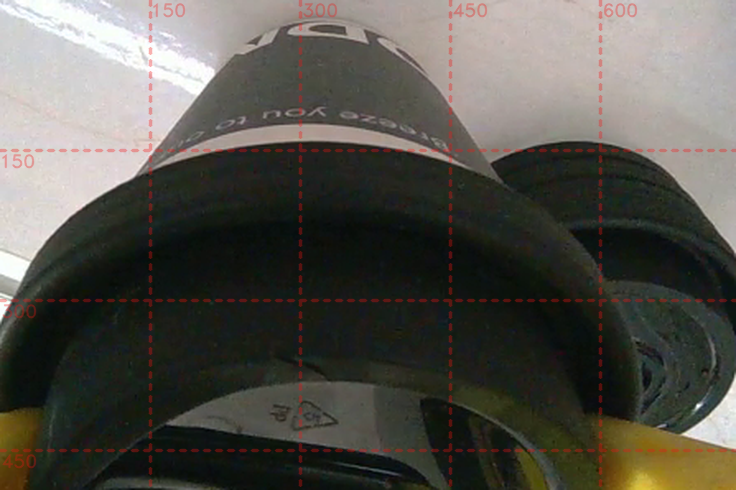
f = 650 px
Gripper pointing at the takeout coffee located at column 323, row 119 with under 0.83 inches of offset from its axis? no
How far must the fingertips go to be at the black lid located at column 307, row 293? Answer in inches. around 1.3 inches
